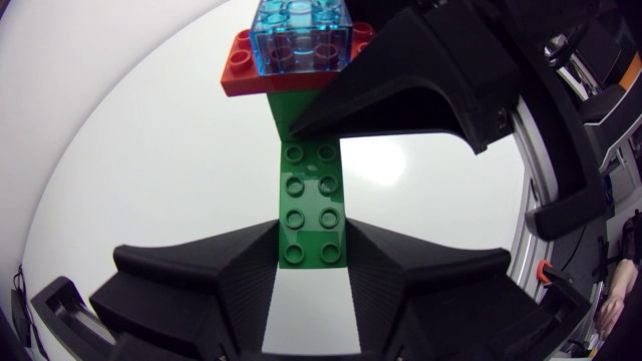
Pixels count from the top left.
1. checking depth order, the red brick at pixel (x=285, y=83) or the long green brick at pixel (x=313, y=205) nearer the camera?
A: the long green brick
B: the red brick
B: the red brick
2. From where this photo was taken, how far away is the spot at (x=217, y=190)?
A: 128.8 cm
B: 12.9 cm
C: 27.8 cm
D: 59.9 cm
C: 27.8 cm
3. Can you tell how far the spot at (x=207, y=232) is from the camera?
A: 101.6 cm
B: 25.3 cm
C: 50.7 cm
B: 25.3 cm
4. depth of the spot at (x=345, y=72)
A: 4.2 cm
B: 6.4 cm
C: 9.8 cm
D: 2.7 cm
B: 6.4 cm
5. closer one? the spot at (x=145, y=164) / the spot at (x=131, y=85)
A: the spot at (x=131, y=85)
B: the spot at (x=145, y=164)
B: the spot at (x=145, y=164)
6. What is the distance between the camera and the spot at (x=172, y=13)?
A: 44.6 cm
B: 13.1 cm
C: 24.2 cm
A: 44.6 cm
7. Find the distance between the long green brick at pixel (x=313, y=205) and the red brick at pixel (x=285, y=83).
A: 8.4 cm
B: 5.6 cm
B: 5.6 cm
